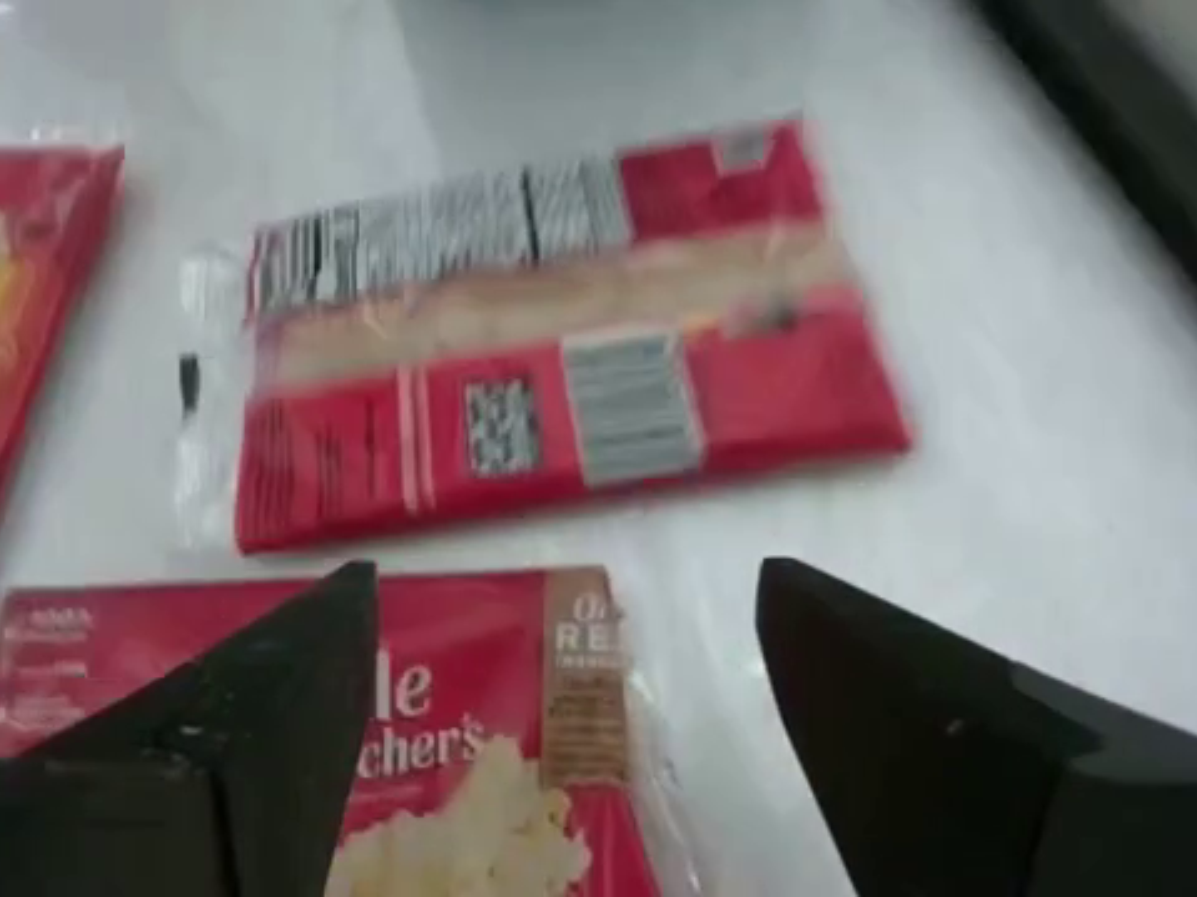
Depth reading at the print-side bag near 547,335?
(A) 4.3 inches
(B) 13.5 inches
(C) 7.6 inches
(C) 7.6 inches

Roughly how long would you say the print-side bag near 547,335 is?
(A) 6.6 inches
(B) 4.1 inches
(A) 6.6 inches

